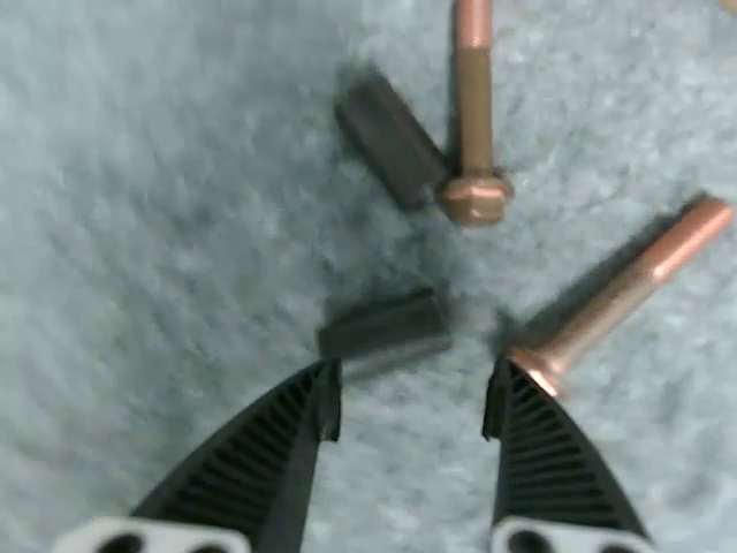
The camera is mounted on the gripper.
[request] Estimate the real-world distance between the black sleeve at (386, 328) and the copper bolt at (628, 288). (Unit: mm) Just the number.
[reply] 64
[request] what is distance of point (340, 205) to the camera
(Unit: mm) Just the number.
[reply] 150
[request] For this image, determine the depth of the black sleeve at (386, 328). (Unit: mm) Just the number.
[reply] 135
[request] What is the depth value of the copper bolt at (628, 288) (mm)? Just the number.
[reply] 137
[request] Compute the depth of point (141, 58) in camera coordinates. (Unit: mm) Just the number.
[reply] 157
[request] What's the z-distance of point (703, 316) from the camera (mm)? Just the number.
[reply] 140
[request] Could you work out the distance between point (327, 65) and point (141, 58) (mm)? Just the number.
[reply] 57
